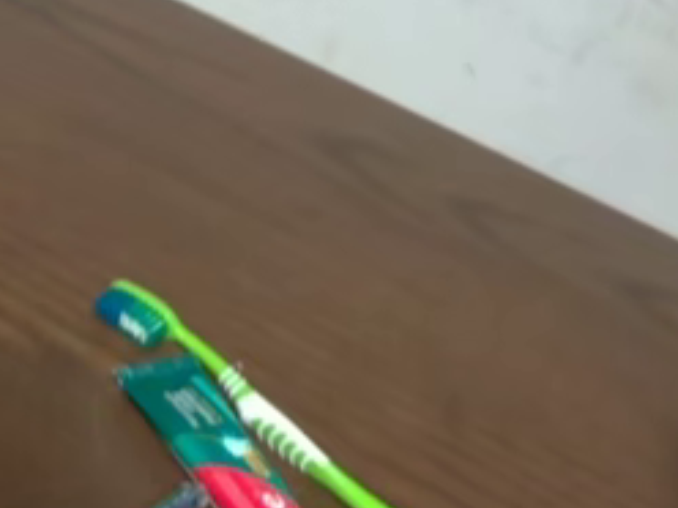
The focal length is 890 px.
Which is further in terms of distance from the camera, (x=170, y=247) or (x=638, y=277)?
(x=638, y=277)

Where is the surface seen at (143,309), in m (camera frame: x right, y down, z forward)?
(-0.073, 0.021, 0.327)

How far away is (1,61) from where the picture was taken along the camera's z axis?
443 millimetres

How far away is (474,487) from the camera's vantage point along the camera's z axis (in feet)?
1.137

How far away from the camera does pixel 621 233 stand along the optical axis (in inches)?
23.43

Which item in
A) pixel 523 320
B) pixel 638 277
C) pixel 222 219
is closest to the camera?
pixel 222 219

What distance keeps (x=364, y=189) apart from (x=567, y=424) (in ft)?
0.555

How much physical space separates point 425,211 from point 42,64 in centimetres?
22.2

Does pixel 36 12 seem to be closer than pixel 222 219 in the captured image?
No

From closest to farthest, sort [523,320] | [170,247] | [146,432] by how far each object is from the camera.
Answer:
[146,432]
[170,247]
[523,320]

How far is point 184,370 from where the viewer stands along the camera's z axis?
31.4cm

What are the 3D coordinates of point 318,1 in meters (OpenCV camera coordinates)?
(-0.015, -0.164, 0.580)

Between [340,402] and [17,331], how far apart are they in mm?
126

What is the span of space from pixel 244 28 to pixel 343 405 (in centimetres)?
33.2

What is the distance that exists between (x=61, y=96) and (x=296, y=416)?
21.4 centimetres

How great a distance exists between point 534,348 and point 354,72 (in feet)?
0.809

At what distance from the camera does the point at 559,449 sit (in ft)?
1.274

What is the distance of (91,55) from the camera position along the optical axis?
19.09 inches

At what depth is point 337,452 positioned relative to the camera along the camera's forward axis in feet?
1.080

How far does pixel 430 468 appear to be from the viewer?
1.129 feet

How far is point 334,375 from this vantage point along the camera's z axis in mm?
362

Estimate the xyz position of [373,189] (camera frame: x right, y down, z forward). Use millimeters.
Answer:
(18, -36, 501)

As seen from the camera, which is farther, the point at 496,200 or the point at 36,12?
the point at 496,200
